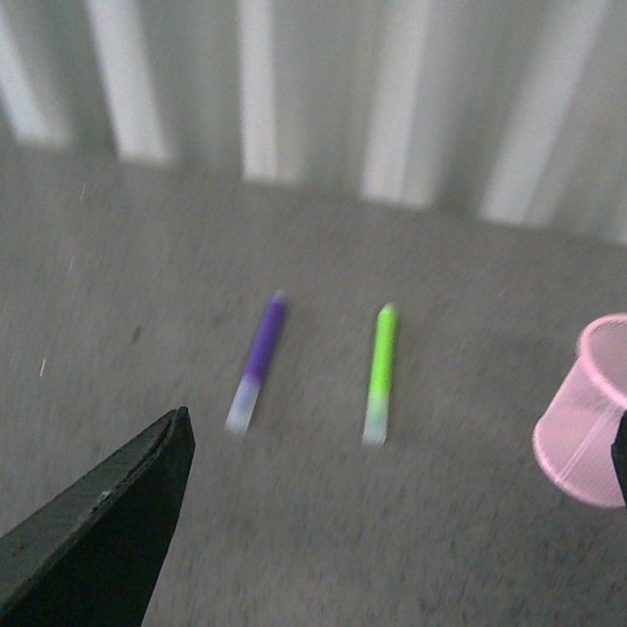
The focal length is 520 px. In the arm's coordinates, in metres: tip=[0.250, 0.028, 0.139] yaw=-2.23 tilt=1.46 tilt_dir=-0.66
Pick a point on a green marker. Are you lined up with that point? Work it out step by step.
Green marker: pixel (387, 319)
Going straight down, the gripper lands: below the image
Offset right in the image ~ 0.040 m
Offset up in the image ~ 0.301 m
Image right, in the arm's axes = (cos(yaw), sin(yaw)) = (cos(-2.23), sin(-2.23)) = (-0.612, -0.790)
Image up, in the arm's axes = (-sin(yaw), cos(yaw)) = (0.790, -0.612)
Move = offset right * image right + offset up * image up = 0.040 * (-0.612, -0.790) + 0.301 * (0.790, -0.612) = (0.213, -0.216) m
New position = tip + move = (0.250, 0.028) + (0.213, -0.216) = (0.463, -0.188) m
Length of the move = sqrt(0.213**2 + (-0.216)**2) = 0.303 m
Lined up (within 0.02 m)? 0.303 >= 0.02, so no
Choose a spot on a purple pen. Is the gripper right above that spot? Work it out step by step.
Purple pen: pixel (242, 408)
Going straight down, the gripper lands: below the image
Offset right in the image ~ -0.070 m
Offset up in the image ~ 0.201 m
Image right, in the arm's axes = (cos(yaw), sin(yaw)) = (cos(-2.23), sin(-2.23)) = (-0.612, -0.790)
Image up, in the arm's axes = (-sin(yaw), cos(yaw)) = (0.790, -0.612)
Move = offset right * image right + offset up * image up = -0.070 * (-0.612, -0.790) + 0.201 * (0.790, -0.612) = (0.202, -0.068) m
New position = tip + move = (0.250, 0.028) + (0.202, -0.068) = (0.452, -0.040) m
Length of the move = sqrt(0.202**2 + (-0.068)**2) = 0.213 m
Lined up (within 0.02 m)? 0.213 >= 0.02, so no
